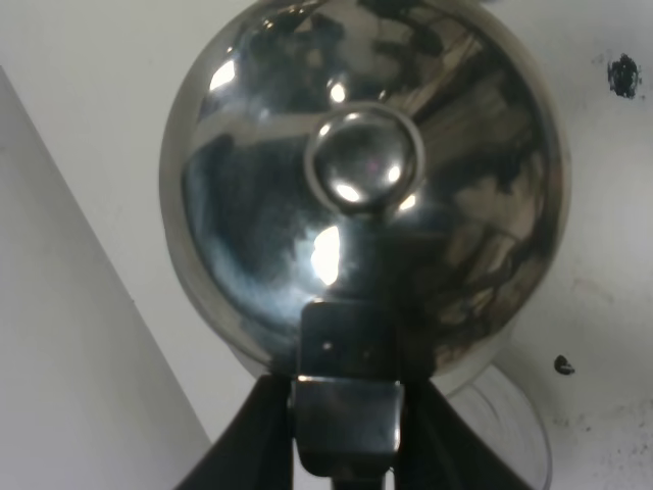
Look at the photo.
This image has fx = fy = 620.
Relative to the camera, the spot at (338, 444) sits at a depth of 4in.
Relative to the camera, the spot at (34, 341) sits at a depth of 17in.
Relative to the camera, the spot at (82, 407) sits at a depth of 18in.
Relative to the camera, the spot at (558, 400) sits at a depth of 10in.
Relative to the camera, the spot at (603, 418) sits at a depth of 9in.
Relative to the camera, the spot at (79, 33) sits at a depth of 14in.
